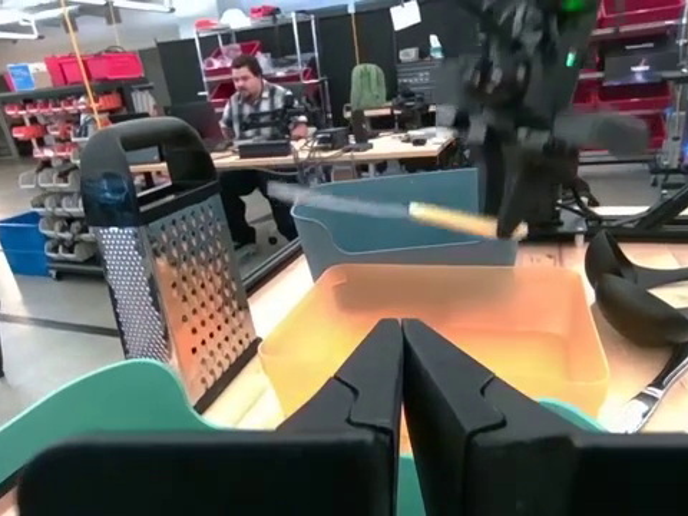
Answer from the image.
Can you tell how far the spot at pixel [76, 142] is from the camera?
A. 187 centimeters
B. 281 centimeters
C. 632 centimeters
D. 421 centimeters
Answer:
B
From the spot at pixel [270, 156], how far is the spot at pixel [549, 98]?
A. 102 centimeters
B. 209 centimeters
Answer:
B
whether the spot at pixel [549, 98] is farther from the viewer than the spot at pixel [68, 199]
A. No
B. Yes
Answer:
A
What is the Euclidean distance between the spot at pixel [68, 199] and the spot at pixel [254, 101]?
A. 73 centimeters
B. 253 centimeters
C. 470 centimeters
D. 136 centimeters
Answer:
D
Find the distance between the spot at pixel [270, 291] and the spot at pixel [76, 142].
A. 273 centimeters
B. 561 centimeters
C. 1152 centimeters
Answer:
A
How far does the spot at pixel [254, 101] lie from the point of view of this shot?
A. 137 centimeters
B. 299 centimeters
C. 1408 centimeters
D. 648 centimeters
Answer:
B
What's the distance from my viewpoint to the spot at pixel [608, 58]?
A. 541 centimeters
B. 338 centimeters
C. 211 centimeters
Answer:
B
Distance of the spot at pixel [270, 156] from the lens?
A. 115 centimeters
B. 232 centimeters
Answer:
B
